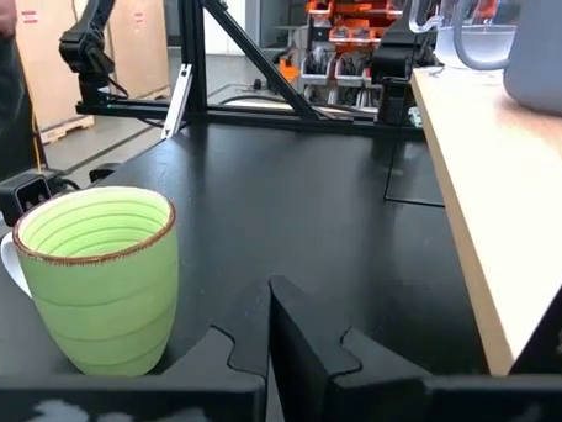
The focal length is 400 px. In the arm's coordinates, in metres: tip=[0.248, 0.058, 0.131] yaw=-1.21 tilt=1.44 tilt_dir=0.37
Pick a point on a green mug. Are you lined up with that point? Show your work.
Green mug: pixel (79, 227)
Spot straight below the gripper: below the picture
Gap right in the picture ≈ -0.108 m
Gap up in the picture ≈ 0.140 m
Picture right, in the arm's axes = (cos(yaw), sin(yaw)) = (cos(-1.21), sin(-1.21)) = (0.353, -0.936)
Picture up, in the arm's axes = (-sin(yaw), cos(yaw)) = (0.936, 0.353)
Move = gap right · picture right + gap up · picture up = -0.108 · (0.353, -0.936) + 0.140 · (0.936, 0.353) = (0.093, 0.151) m
Target = tip + move = (0.248, 0.058) + (0.093, 0.151) = (0.341, 0.209) m
Distance to move = √(0.093² + 0.151²) = 0.177 m
Lined up (within 0.02 m)? 0.177 ≥ 0.02, so no
